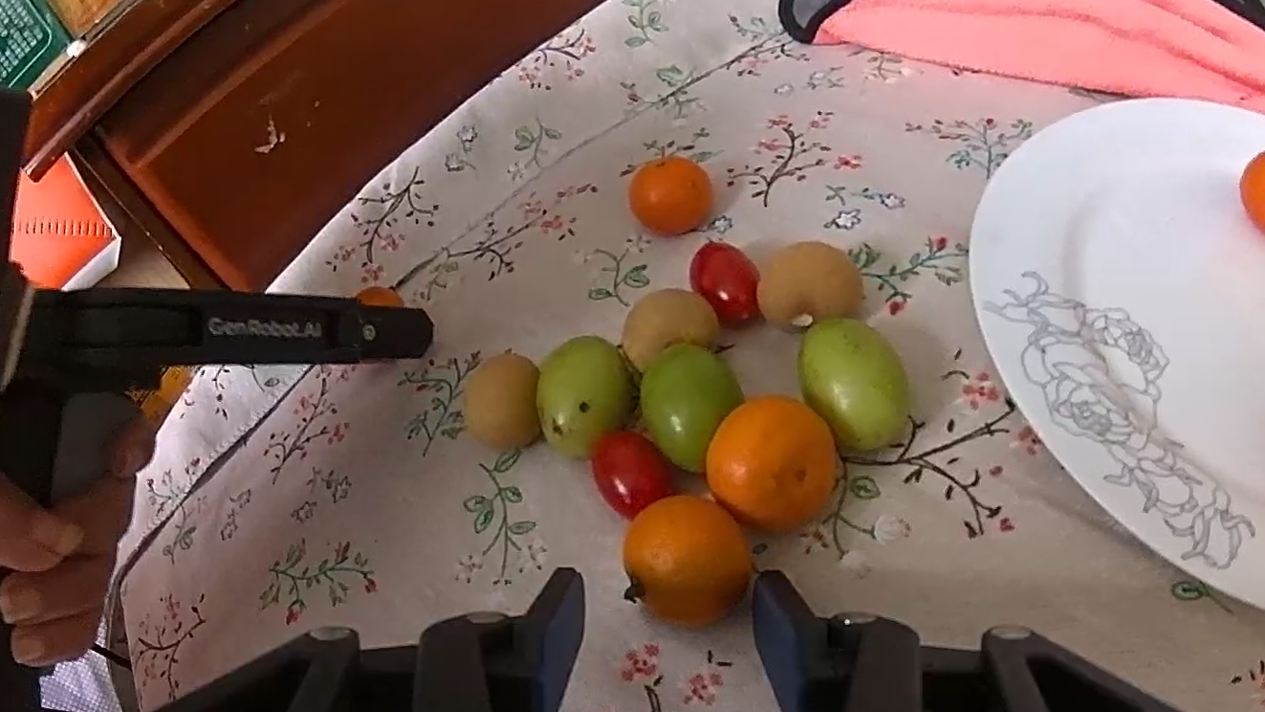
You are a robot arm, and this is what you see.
Width-wise, the orange at pixel (770, 463) comes in at 31 millimetres.
Checking the floral cloth at pixel (339, 494) against the green fruit at pixel (690, 390), the farther from the camera turns out to be the floral cloth.
Along the camera's viewing axis, the white plate at pixel (1179, 356) is 160 millimetres out.
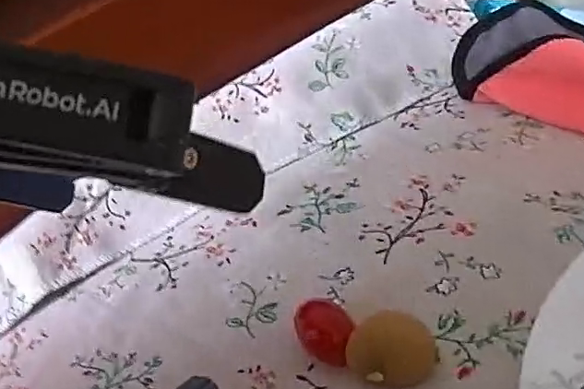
Width-wise, the kiwi at pixel (393, 350) comes in at 31 millimetres.
Along the camera's viewing axis, the small red tomato at pixel (321, 325) is 250 millimetres out.
